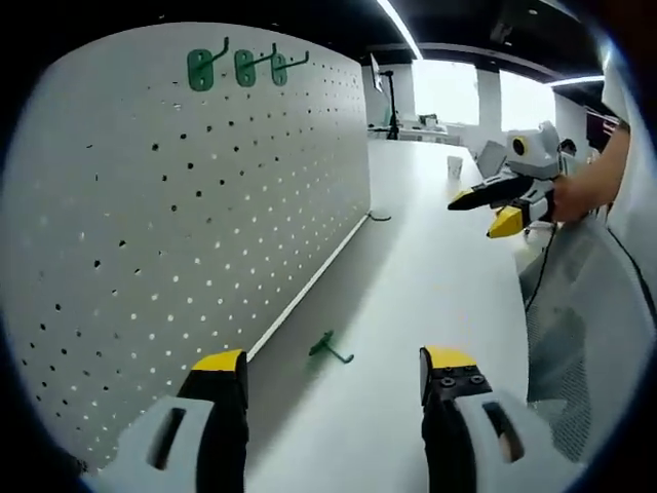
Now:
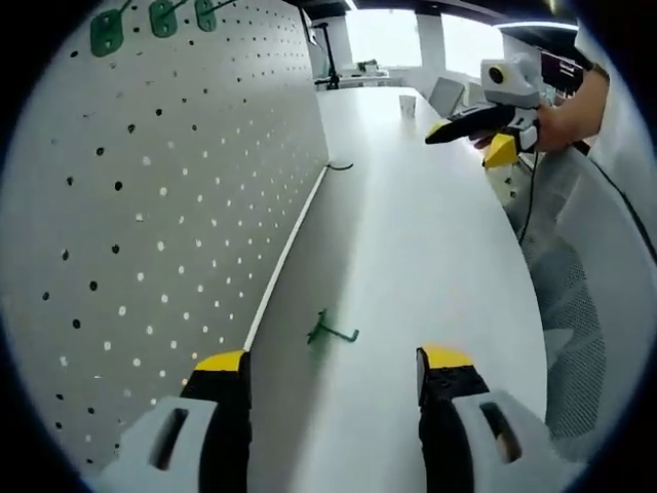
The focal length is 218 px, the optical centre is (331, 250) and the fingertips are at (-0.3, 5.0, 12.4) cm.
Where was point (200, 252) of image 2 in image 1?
[227, 273]
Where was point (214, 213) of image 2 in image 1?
[247, 244]
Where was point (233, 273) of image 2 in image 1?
[251, 297]
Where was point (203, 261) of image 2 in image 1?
[227, 281]
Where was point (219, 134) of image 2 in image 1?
[277, 174]
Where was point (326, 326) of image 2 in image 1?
[329, 345]
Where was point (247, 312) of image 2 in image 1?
[256, 331]
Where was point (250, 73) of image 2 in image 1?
[311, 124]
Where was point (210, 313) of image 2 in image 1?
[222, 323]
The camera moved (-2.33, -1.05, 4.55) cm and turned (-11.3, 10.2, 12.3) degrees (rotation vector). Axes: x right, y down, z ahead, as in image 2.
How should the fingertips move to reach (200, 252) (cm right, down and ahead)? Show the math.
Match in image 1: (227, 273)
Lens distortion: too large to triangulate
Depth by eye ~ 15.1 cm
Right of the camera ~ -10.4 cm
Down from the camera ~ 0.1 cm
From the fingertips = (right, down, depth) - fingertips = (-10.4, 0.1, 15.1) - (-0.3, 5.0, 12.4) = (-10.1, -4.9, 2.7) cm
Would closing now pinch that exact spot? no
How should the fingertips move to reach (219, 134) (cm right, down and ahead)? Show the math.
Match in image 1: (277, 174)
Lens distortion: too large to triangulate
Depth by eye ~ 15.0 cm
Right of the camera ~ -9.7 cm
Down from the camera ~ -10.1 cm
From the fingertips = (right, down, depth) - fingertips = (-9.7, -10.1, 15.0) - (-0.3, 5.0, 12.4) = (-9.4, -15.1, 2.6) cm
Would closing now pinch that exact spot? no
